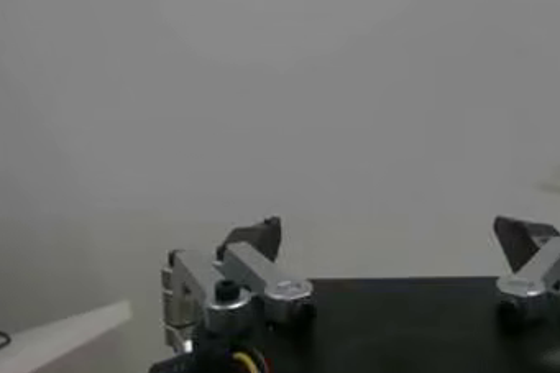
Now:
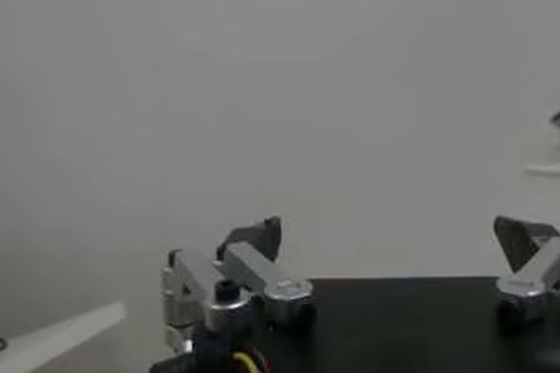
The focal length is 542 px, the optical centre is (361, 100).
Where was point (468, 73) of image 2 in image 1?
[480, 82]
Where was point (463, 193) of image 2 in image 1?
[471, 203]
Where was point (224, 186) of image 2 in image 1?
[231, 188]
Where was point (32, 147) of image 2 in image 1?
[41, 142]
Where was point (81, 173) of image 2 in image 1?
[89, 170]
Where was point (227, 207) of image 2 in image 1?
[234, 209]
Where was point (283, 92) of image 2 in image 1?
[294, 96]
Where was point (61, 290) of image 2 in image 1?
[65, 286]
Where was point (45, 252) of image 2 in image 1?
[50, 247]
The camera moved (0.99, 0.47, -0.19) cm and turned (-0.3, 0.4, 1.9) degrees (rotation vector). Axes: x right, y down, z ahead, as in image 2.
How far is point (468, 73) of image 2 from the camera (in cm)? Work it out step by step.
In image 1: (480, 82)
Lens distortion: small
Without the rotation = (480, 82) rotated by (0.3, -0.4, -1.9) degrees = (475, 75)
Disparity in x = 475 - 468 = 7 px, too small to triangulate
Depth by eye: about 72.2 cm
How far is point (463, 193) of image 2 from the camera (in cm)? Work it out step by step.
In image 1: (471, 203)
Lens distortion: small
Without the rotation = (471, 203) rotated by (0.3, -0.4, -1.9) degrees = (470, 196)
Disparity in x = 470 - 463 = 7 px, too small to triangulate
Depth by eye: about 73.1 cm
